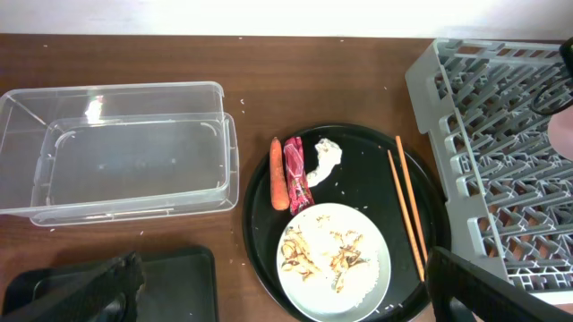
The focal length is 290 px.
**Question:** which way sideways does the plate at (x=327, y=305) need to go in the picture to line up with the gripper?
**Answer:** Left

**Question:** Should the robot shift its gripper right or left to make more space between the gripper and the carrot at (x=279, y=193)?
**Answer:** Right

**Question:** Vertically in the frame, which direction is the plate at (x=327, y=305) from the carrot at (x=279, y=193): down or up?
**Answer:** Down

